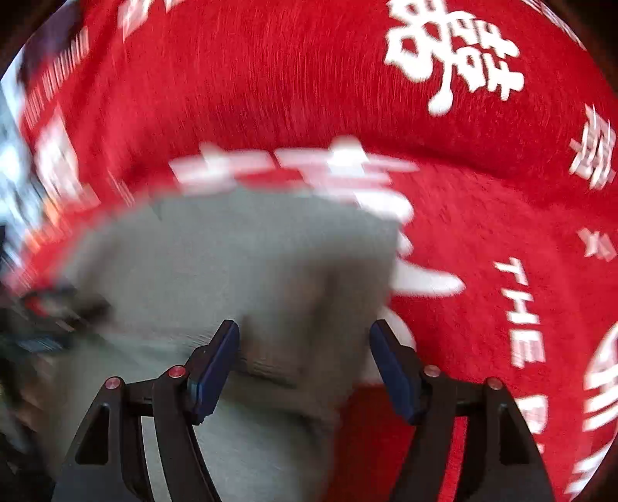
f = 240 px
Input: From this vantage point, how far off is the spot at pixel (166, 133)?
Output: 10.1 inches
Input: From this vantage point, how far off is the spot at pixel (437, 252)?
Output: 7.2 inches
Input: From this vantage point, how far off is the spot at pixel (483, 370)?
Output: 4.5 inches
Input: From this vantage point, how far off is the spot at pixel (308, 255)?
Output: 6.9 inches
Input: From this vantage point, how far off is the spot at pixel (337, 250)?
Output: 6.9 inches
Input: From this vantage point, how far off is the spot at pixel (425, 171)?
Output: 10.0 inches
